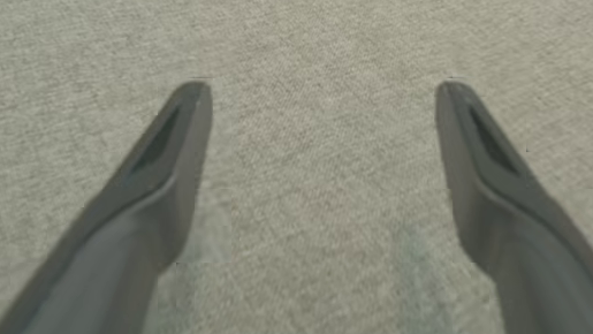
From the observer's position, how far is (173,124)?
9.3cm

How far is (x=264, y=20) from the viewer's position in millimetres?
182

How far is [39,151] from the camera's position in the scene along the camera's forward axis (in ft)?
0.432

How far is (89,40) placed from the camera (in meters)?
0.163

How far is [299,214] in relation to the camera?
5.10 inches

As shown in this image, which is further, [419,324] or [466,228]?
[419,324]

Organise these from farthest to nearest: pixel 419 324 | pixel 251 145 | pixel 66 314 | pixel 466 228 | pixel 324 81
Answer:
pixel 324 81 → pixel 251 145 → pixel 419 324 → pixel 466 228 → pixel 66 314

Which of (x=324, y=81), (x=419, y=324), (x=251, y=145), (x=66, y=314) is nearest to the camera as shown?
(x=66, y=314)

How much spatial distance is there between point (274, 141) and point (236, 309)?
46 millimetres

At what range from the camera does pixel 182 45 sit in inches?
6.56

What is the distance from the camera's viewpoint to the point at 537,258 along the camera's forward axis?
0.074m

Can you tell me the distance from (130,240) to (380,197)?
7.2 cm

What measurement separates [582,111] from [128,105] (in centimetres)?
13.3

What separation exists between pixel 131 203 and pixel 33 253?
4.8cm

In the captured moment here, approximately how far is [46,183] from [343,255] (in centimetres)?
6.7

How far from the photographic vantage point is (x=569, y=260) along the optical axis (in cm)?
7.2

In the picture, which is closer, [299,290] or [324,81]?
[299,290]

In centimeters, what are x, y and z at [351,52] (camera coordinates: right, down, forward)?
(1.8, -3.6, 17.5)

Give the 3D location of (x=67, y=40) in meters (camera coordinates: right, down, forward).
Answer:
(-0.067, -0.037, 0.162)

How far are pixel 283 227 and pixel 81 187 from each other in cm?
4.6

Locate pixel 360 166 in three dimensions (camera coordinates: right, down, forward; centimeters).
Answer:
(1.6, 0.0, 14.1)

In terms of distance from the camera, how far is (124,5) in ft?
0.588

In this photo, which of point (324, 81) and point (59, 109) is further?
point (324, 81)
